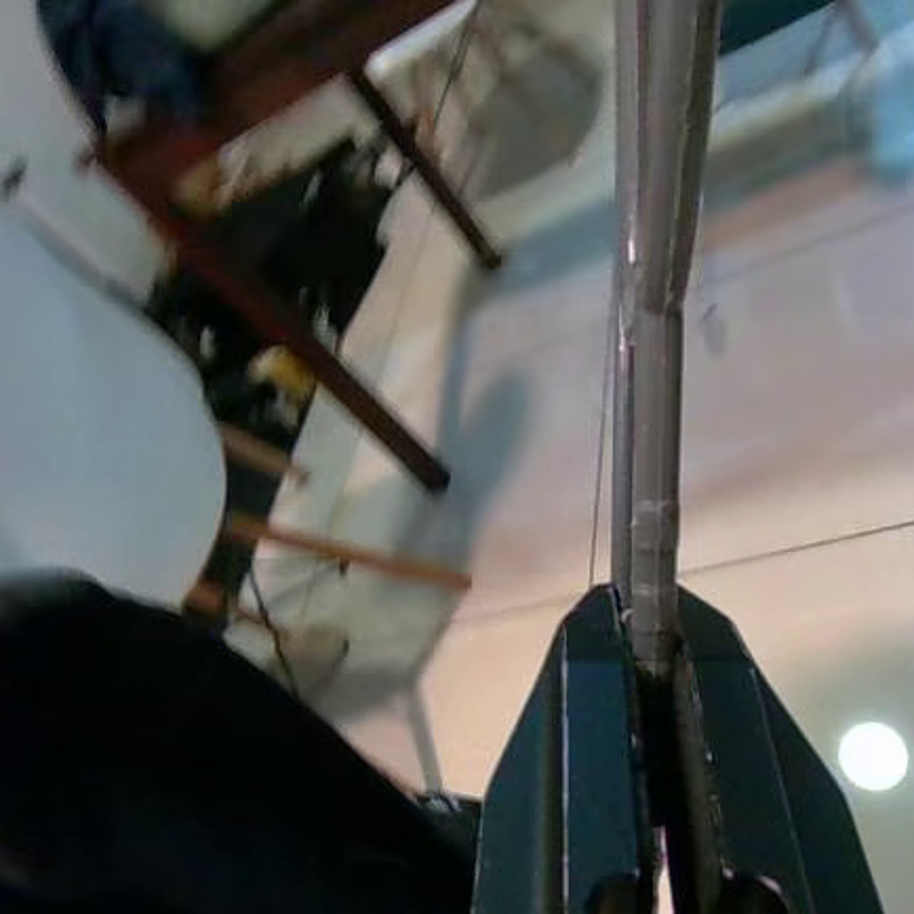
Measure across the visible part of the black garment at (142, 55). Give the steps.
True size ≈ 13.4 cm
Edges: (59, 68), (188, 49)
Size in pixels = sqrt((188 - 59)^2 + (68 - 49)^2) = 130 px
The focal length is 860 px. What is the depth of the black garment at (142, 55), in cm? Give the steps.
Distance from the camera = focal length * true size / size in pixels = 860 * 13.4 / 130 = 88.6 cm
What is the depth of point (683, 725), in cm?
8.0
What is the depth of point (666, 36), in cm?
6.9
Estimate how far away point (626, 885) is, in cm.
6.5
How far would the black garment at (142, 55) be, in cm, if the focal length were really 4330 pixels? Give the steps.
Distance from the camera = focal length * true size / size in pixels = 4330 * 13.4 / 130 = 446.3 cm
